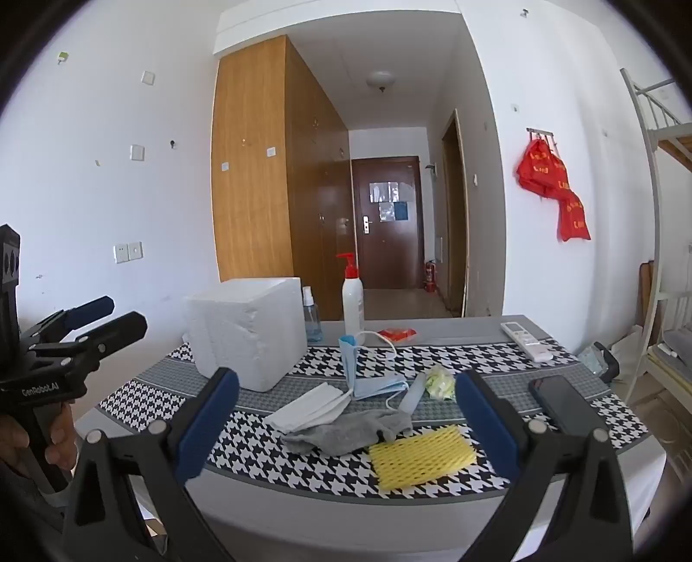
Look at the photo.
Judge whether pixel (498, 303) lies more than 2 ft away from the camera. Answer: yes
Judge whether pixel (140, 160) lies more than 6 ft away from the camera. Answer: no
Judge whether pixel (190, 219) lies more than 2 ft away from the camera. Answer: yes
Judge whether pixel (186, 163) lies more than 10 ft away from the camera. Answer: no
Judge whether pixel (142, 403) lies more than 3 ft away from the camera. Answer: no
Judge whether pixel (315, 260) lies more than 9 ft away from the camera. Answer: no
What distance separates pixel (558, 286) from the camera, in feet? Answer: 4.1 ft
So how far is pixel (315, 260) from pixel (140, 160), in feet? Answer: 4.8 ft
